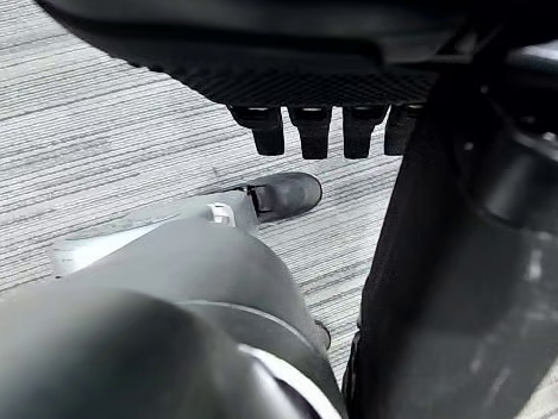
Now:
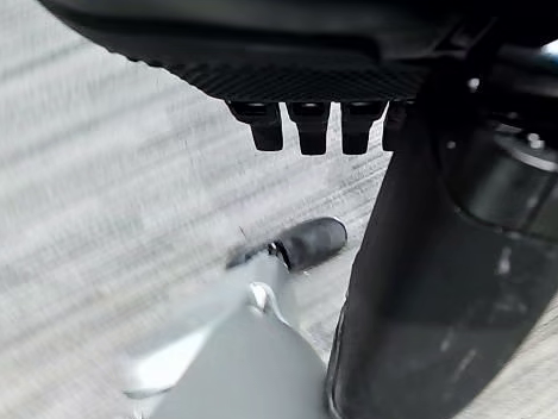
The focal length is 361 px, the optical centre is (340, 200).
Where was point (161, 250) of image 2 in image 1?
[126, 176]
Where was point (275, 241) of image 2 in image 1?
[247, 185]
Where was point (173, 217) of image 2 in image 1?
[143, 143]
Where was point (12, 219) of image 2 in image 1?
out of view
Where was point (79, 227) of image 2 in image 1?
[39, 137]
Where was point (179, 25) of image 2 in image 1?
on the gripper
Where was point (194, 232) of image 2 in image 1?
[164, 164]
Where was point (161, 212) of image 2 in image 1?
[131, 136]
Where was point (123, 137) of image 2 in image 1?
hidden
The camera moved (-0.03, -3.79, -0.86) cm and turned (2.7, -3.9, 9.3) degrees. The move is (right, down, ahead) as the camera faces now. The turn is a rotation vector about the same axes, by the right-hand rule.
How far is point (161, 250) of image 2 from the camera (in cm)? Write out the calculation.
In image 1: (126, 176)
Lens distortion: small
With the camera's turn undone = (126, 176) rotated by (-2.7, 3.9, -9.3) degrees = (158, 225)
Parallax in y = 225 − 250 = -25 px
Pixels from centre = 225 − 200 = 25 px
Depth = (focal length × move down − pixels from centre × move ahead) ÷ parallax = (361 × (-3.79) − 25 × (-0.86)) ÷ (-25) = (-1368.19 − (-21.5)) ÷ (-25) = -1346.69 ÷ (-25) = 53.9 cm
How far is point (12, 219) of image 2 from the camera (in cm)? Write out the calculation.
In image 1: out of view, so can't triangulate
Depth ≈ 51.6 cm
